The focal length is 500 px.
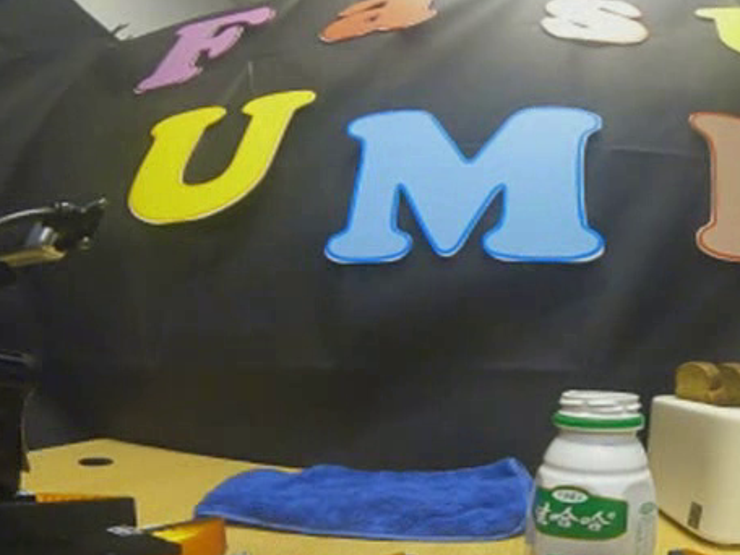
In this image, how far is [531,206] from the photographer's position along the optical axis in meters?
0.595

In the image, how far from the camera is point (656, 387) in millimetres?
508

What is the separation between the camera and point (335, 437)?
0.620m

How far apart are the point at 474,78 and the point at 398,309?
1.337ft

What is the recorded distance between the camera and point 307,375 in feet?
2.116

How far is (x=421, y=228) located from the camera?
0.630 meters

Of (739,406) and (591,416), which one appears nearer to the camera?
(591,416)

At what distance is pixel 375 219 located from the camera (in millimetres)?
650

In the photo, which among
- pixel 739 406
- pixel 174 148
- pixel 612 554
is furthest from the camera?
pixel 174 148

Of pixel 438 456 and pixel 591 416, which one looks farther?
pixel 438 456

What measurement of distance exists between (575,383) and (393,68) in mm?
603

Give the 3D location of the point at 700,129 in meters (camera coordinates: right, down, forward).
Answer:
(0.429, -0.280, 0.553)

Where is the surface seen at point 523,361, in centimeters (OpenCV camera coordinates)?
(18.3, 11.2, 56.2)

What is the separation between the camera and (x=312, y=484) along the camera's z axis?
0.477 m

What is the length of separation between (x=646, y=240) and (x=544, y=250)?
0.132 m

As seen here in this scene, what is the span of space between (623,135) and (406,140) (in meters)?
0.294

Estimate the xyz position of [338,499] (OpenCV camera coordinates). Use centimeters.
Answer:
(-4.0, 23.3, 42.7)

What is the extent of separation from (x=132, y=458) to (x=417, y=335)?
50.9 cm

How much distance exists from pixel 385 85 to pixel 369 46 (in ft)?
0.422

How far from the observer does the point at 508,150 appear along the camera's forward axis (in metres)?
0.621

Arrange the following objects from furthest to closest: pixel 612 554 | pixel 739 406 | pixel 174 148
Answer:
pixel 174 148 > pixel 739 406 > pixel 612 554

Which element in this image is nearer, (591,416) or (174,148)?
(591,416)

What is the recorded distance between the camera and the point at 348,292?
2.113ft
